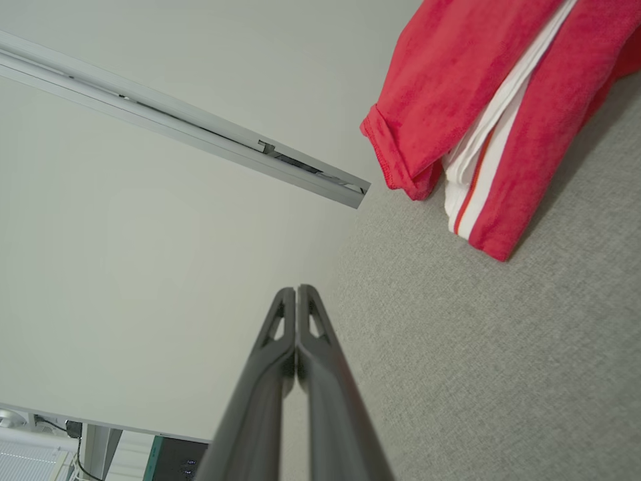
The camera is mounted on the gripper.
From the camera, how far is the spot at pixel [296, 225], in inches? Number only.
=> 29.6
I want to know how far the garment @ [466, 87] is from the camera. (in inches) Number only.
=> 7.9
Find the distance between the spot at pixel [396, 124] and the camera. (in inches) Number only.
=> 10.0
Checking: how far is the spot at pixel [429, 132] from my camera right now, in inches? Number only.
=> 8.9
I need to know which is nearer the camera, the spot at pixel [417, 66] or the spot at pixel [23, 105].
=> spot at pixel [417, 66]
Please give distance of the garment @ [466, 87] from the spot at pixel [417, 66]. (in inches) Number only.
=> 1.7
